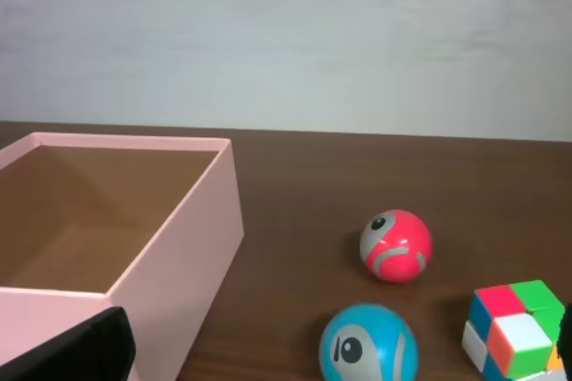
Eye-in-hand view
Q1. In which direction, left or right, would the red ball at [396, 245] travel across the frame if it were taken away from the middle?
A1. Right

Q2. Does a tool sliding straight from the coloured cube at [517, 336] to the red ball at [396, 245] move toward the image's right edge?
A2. No

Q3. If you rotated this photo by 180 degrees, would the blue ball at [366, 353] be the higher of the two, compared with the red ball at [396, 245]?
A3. Yes

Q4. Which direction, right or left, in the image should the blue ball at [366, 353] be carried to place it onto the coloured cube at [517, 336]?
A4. Right

